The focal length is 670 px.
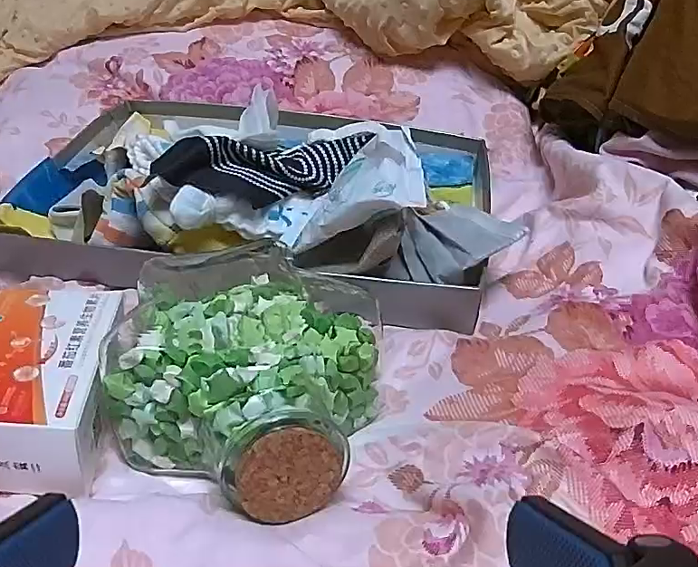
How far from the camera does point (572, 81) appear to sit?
593mm

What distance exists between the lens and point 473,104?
26.24 inches

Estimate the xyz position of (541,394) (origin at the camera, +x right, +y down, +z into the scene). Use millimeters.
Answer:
(97, 54, 323)

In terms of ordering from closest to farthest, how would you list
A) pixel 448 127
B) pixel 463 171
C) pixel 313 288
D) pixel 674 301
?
1. pixel 313 288
2. pixel 674 301
3. pixel 463 171
4. pixel 448 127

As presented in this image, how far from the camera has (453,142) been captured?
23.59 inches

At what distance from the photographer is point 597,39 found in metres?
0.573

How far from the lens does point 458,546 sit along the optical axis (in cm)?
24.8

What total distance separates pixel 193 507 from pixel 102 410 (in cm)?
7.9

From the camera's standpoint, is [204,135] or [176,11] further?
[176,11]

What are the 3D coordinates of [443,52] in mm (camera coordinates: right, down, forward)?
(104, -250, 693)

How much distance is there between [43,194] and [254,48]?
0.297 m

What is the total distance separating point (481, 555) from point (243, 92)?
52.7cm

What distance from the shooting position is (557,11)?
63.6cm

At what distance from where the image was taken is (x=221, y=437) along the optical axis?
27.5 cm

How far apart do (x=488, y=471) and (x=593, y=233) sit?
0.825 feet

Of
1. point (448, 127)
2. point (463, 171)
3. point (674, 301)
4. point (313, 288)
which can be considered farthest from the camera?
point (448, 127)

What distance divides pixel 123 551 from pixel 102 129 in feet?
1.467

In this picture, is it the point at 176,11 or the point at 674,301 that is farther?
the point at 176,11

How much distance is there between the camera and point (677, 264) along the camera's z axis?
409mm

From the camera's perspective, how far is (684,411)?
29.1 centimetres

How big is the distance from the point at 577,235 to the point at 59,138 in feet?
1.569

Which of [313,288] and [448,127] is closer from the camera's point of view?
[313,288]

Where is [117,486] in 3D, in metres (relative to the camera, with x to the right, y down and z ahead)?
(-0.109, 0.095, 0.294)
